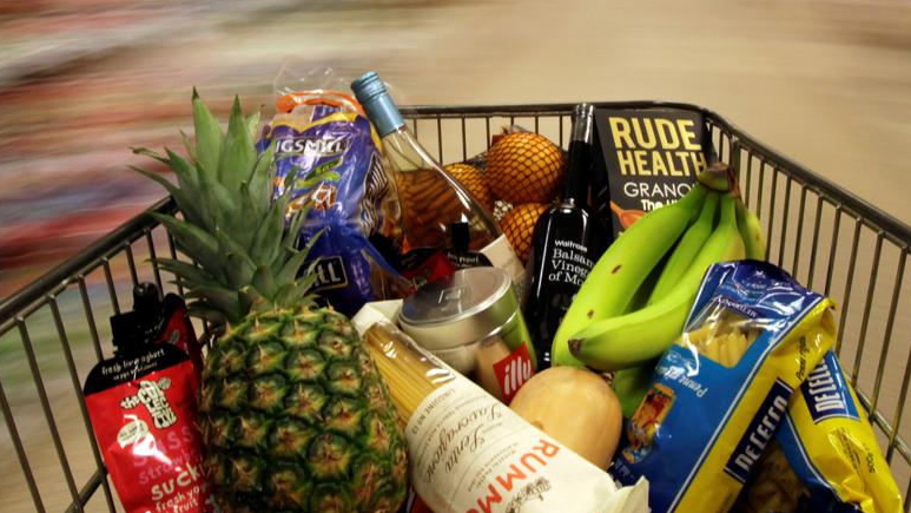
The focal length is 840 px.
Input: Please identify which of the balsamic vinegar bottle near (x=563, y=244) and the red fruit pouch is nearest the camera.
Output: red fruit pouch
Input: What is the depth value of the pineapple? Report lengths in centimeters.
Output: 44.7
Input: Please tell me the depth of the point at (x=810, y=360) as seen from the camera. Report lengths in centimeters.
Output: 48.0
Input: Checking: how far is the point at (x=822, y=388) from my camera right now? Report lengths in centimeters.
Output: 47.8
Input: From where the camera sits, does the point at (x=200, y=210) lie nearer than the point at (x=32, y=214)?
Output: yes
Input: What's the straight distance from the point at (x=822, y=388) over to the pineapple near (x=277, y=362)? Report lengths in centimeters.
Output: 30.6
